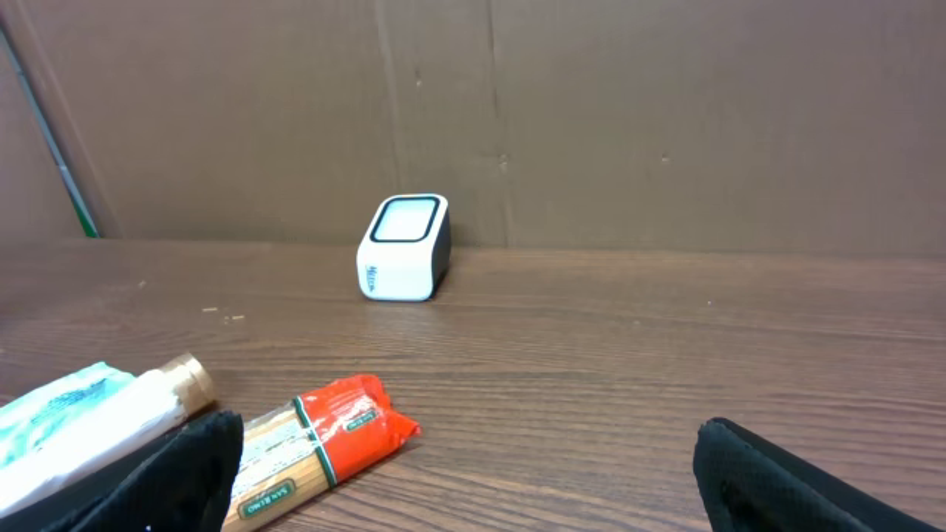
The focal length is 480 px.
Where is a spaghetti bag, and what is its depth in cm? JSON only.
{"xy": [322, 436], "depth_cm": 31.5}
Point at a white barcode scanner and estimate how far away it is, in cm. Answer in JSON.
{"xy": [405, 243], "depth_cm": 53.8}
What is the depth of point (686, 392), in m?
0.366
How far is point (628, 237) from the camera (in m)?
0.604
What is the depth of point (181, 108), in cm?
75.2
